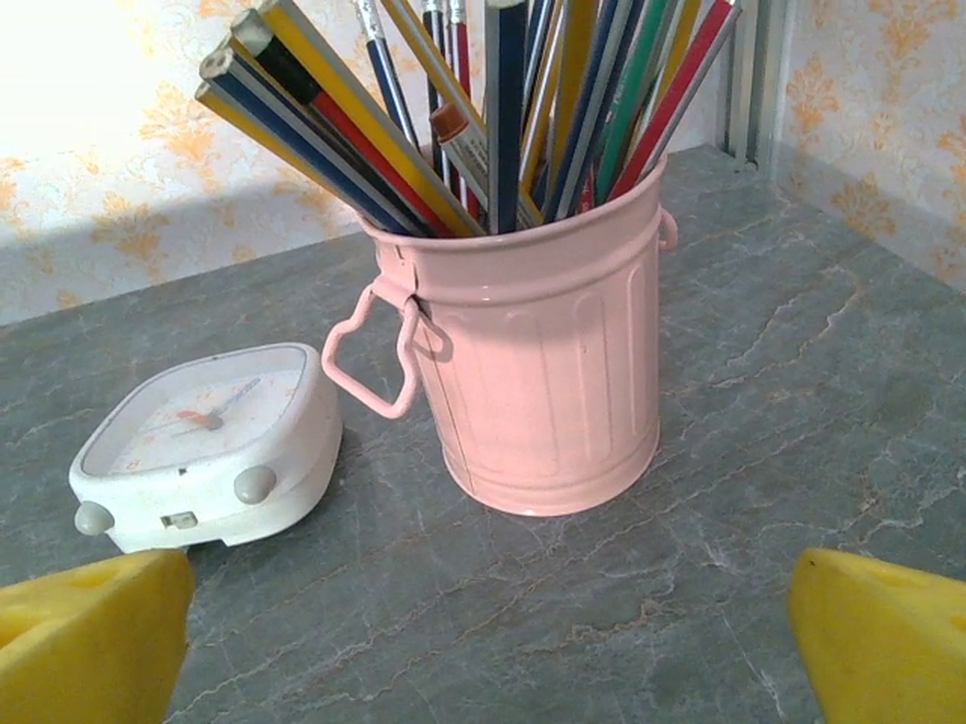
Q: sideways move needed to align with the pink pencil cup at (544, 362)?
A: Right 1.6 centimetres
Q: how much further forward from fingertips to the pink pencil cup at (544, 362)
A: Approximately 8.5 centimetres
